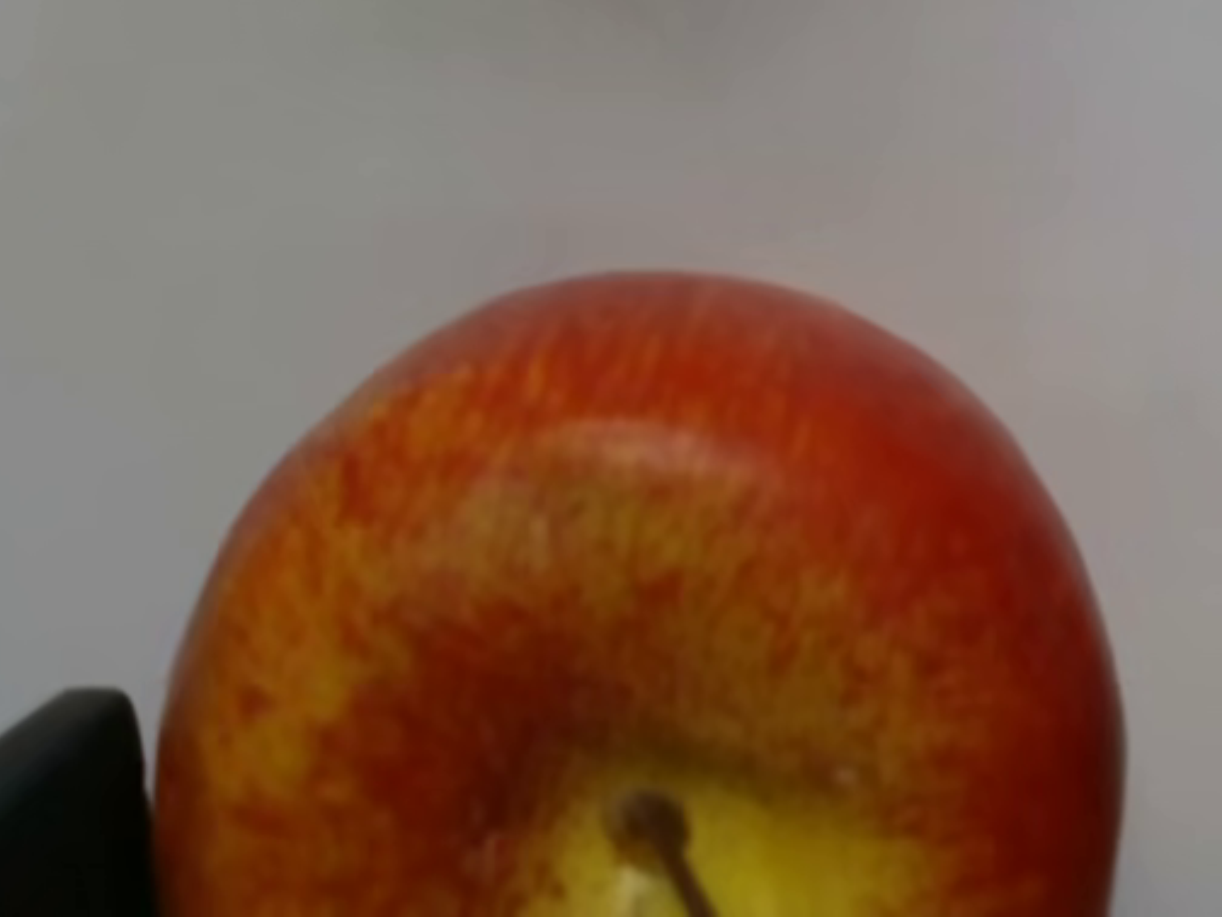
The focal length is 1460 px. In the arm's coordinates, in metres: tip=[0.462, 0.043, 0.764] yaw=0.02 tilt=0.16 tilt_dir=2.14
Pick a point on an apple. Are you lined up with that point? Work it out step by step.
Apple: at (665, 600)
Where the gripper would land: (735, 720)
Offset right in the image ≈ -0.004 m
Offset up in the image ≈ 0.018 m
Image right, in the arm's axes = (cos(yaw), sin(yaw)) = (cos(0.02), sin(0.02)) = (1.000, 0.020)
Image up, in the arm's axes = (-sin(yaw), cos(yaw)) = (-0.020, 1.000)
Move = offset right × image right + offset up × image up = -0.004 × (1.000, 0.020) + 0.018 × (-0.020, 1.000) = (-0.004, 0.018) m
New position = tip + move = (0.462, 0.043) + (-0.004, 0.018) = (0.458, 0.061) m
Length of the move = √((-0.004)² + 0.018²) = 0.018 m
Lined up (within 0.02 m)? 0.018 < 0.02, so yes
